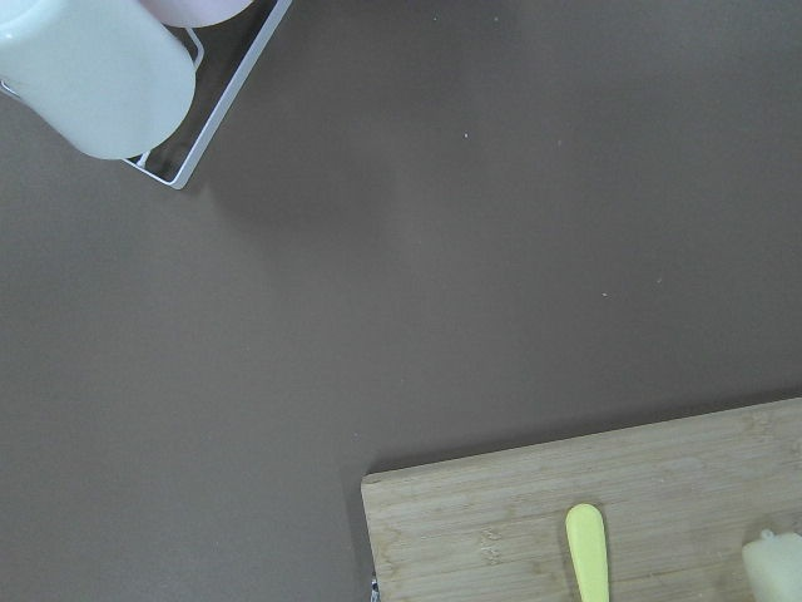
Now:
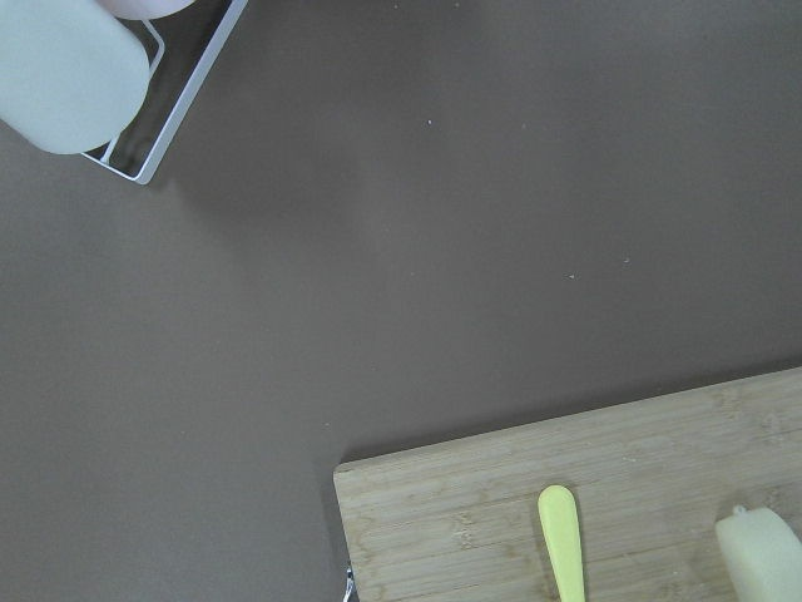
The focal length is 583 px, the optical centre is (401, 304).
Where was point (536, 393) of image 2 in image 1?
[566, 410]
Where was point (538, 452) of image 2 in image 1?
[566, 469]
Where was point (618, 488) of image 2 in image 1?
[646, 508]
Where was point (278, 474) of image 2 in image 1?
[305, 483]
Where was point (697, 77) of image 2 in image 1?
[735, 98]
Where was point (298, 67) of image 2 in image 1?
[337, 77]
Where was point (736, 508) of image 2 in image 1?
[763, 532]
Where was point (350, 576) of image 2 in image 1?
[374, 587]
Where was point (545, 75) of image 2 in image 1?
[583, 93]
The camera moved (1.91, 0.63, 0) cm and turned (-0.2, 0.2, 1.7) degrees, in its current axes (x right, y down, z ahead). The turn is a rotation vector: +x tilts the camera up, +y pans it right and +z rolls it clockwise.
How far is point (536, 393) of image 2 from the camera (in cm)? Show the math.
Match in image 1: (566, 410)
Lens distortion: small
Corrected for the turn = (566, 410) rotated by (0.2, -0.2, -1.7) degrees = (567, 403)
Disparity in x = 567 - 536 = 31 px
Pixels from centre = 567 - 401 = 166 px
Depth = (focal length · move right - pixels from centre · move ahead) / disparity = (583 · 1.91 - 166 · 0) / 31 = (1113.53 - 0) / 31 = 1113.53 / 31 = 35.9 cm
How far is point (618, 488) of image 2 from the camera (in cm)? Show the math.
Match in image 1: (646, 508)
Lens distortion: small
Corrected for the turn = (646, 508) rotated by (0.2, -0.2, -1.7) degrees = (649, 498)
Disparity in x = 649 - 618 = 31 px
Pixels from centre = 649 - 401 = 248 px
Depth = (focal length · move right - pixels from centre · move ahead) / disparity = (583 · 1.91 - 248 · 0) / 31 = (1113.53 - 0) / 31 = 1113.53 / 31 = 35.9 cm
